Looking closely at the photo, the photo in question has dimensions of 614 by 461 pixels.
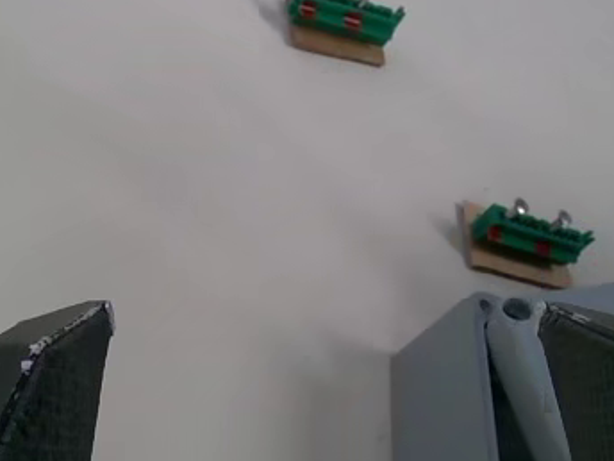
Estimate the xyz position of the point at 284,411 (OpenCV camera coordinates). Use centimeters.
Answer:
(-0.6, 5.0, 19.2)

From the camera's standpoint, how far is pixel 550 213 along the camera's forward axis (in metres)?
0.30

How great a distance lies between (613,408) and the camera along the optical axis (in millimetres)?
83

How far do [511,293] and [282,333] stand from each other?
0.332 ft

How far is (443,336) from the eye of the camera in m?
0.20

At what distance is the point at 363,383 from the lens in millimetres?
211

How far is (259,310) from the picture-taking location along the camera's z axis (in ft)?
0.68

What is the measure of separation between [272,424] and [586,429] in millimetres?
111

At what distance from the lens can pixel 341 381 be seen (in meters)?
0.21

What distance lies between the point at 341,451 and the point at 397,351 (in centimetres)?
4.3

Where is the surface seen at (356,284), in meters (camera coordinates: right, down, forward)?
(0.016, 0.018, 0.231)

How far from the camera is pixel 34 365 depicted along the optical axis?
0.07m

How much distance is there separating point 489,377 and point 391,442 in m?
0.04

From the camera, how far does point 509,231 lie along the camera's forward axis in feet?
0.86

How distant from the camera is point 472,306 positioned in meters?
0.19

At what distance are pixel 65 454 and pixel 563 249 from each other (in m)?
0.23

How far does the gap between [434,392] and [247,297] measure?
6.0 cm

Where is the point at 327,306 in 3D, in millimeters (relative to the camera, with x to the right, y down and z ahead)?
(6, 24, 220)
